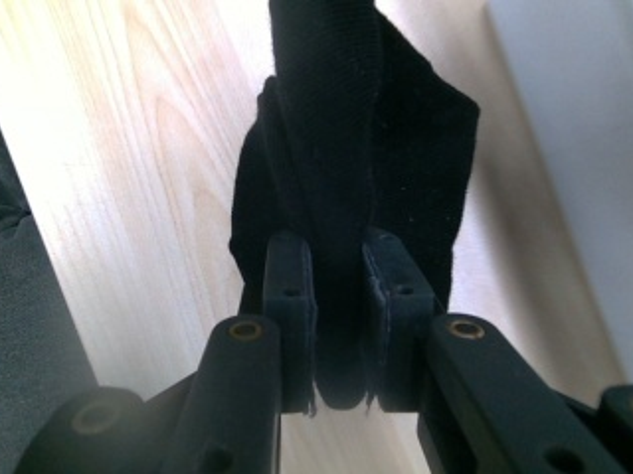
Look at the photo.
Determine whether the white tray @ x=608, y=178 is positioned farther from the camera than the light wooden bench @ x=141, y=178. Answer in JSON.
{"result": false}
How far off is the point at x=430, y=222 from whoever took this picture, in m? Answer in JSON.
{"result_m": 0.157}
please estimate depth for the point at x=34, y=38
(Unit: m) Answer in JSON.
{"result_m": 0.181}
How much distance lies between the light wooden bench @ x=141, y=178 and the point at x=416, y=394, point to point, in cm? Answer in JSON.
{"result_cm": 14.8}
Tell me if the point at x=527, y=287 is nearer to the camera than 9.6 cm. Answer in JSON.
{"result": false}
